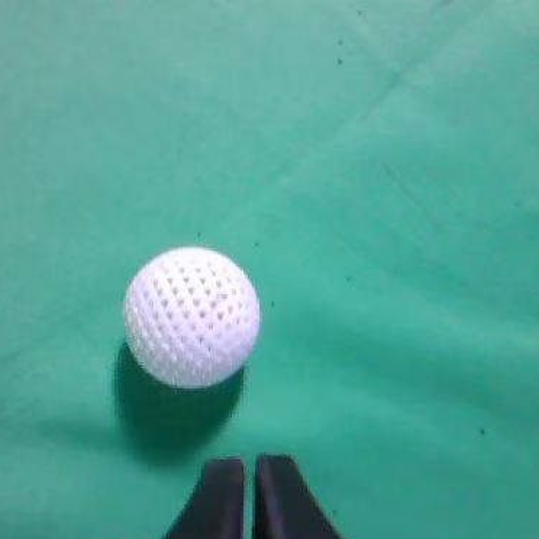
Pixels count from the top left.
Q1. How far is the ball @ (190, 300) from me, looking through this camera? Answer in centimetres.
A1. About 19.0 centimetres.

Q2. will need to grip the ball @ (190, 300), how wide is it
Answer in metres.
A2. About 0.038 metres.

